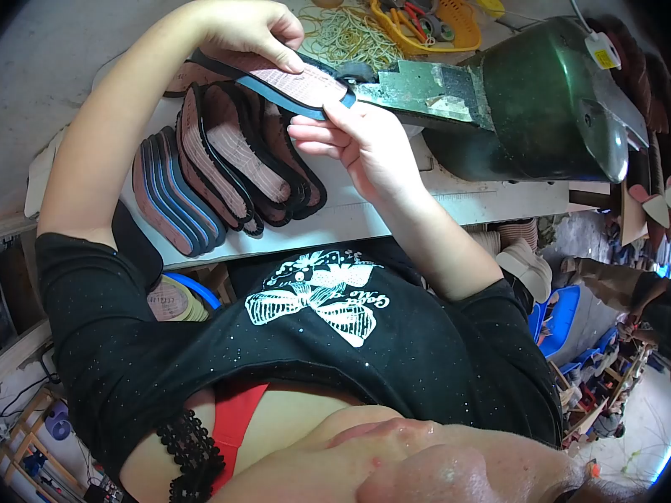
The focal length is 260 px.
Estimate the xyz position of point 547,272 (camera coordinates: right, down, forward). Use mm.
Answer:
(799, 73, 721)

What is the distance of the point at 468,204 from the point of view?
45.2 cm

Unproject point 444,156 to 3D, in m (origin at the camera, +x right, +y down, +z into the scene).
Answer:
(0.197, -0.172, 0.413)

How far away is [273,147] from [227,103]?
0.10 metres

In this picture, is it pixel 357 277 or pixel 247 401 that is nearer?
pixel 247 401

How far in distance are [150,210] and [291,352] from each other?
13.84 inches

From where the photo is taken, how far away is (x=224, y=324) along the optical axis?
0.656ft

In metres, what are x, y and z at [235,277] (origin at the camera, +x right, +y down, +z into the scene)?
(-0.210, 0.053, 0.507)

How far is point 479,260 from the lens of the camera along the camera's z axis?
281 millimetres

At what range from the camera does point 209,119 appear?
0.940 ft

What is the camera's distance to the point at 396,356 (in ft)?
0.64

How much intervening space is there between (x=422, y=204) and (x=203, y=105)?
322 millimetres

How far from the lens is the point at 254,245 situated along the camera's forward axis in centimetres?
42.4

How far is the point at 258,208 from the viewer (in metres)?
0.39

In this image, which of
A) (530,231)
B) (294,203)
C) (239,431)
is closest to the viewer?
(239,431)

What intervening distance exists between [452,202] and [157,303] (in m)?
0.58

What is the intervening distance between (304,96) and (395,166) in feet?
0.35

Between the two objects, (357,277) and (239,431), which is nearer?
(239,431)

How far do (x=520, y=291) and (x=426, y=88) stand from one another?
869mm

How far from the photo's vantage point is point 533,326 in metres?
1.19

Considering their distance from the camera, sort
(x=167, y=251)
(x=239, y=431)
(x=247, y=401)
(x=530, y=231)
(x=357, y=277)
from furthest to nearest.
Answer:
(x=530, y=231)
(x=167, y=251)
(x=357, y=277)
(x=247, y=401)
(x=239, y=431)

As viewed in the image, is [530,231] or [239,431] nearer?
[239,431]

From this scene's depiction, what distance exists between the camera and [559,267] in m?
1.25
